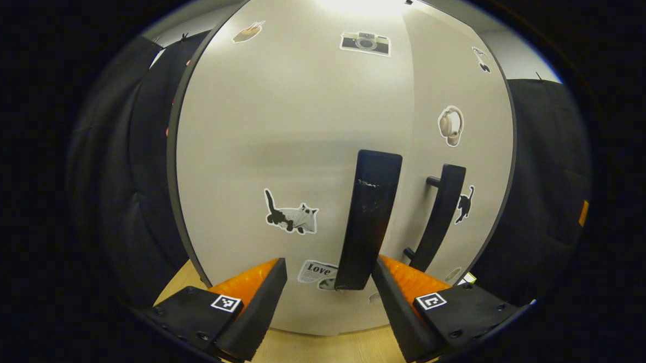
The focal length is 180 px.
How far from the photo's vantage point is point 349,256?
0.141 meters

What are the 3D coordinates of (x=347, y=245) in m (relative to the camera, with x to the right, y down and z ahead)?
(0.021, 0.062, 0.139)

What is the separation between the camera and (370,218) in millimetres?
130

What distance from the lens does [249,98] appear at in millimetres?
142

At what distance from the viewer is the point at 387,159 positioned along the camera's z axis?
117 mm

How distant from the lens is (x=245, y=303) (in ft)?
0.232

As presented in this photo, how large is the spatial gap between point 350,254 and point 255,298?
0.090 metres

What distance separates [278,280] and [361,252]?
0.078 m

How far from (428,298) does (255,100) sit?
0.219 meters

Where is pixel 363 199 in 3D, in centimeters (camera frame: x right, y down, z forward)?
(3.0, 1.5, 12.6)

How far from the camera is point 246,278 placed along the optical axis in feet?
0.339

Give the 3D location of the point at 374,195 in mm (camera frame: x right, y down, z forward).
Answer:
(38, 12, 124)

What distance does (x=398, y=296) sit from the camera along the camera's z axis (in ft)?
0.255

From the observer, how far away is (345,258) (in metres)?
0.143

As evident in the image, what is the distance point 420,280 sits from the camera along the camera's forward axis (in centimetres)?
9.3
